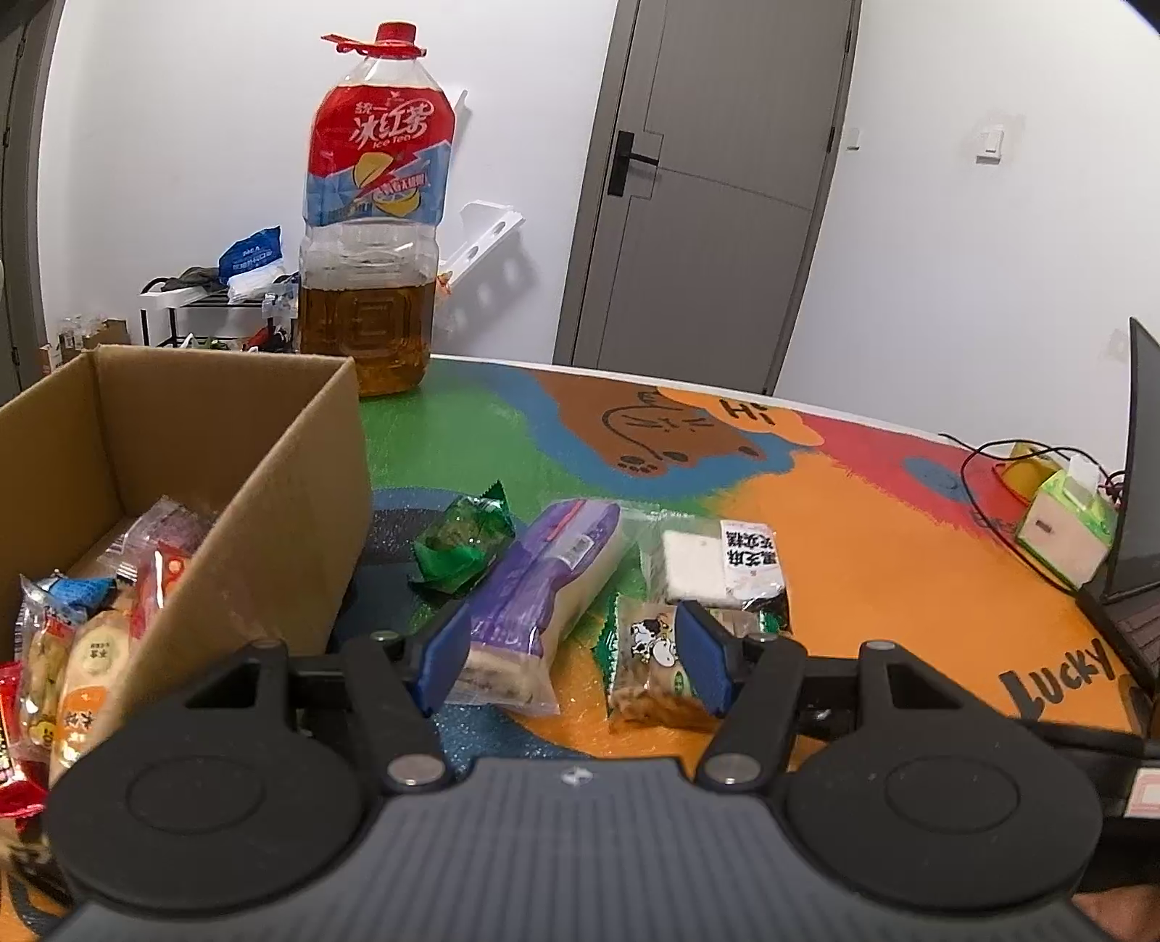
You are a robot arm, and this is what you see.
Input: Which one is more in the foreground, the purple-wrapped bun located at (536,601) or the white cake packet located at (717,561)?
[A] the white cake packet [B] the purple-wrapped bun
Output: B
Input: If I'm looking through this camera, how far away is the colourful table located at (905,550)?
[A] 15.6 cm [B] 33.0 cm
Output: B
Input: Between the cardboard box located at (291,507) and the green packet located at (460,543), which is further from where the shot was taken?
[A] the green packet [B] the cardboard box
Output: A
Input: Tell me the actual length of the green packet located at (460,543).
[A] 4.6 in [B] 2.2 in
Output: B
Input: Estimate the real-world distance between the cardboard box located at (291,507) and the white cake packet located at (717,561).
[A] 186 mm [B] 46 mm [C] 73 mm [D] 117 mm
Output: A
